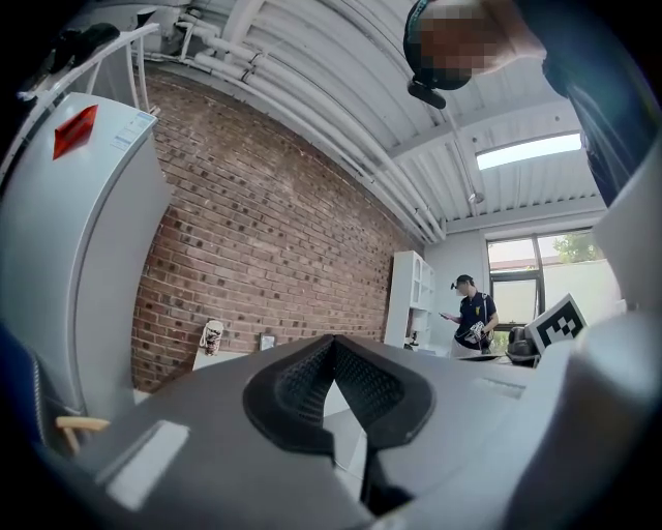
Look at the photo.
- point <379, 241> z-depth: 69 in
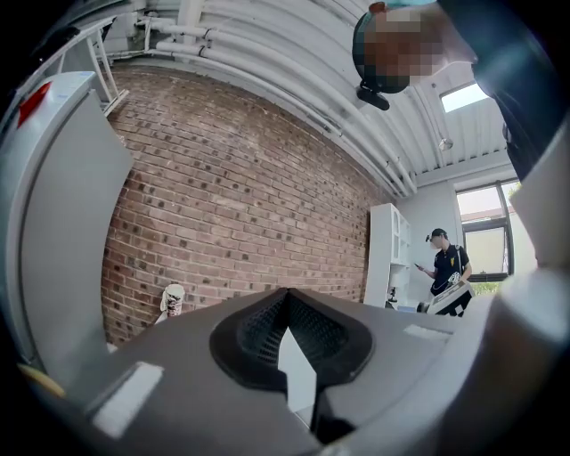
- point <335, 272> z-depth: 44 in
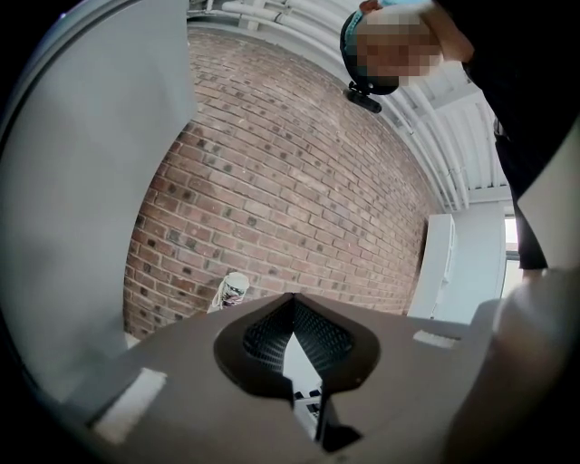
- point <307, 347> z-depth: 3 in
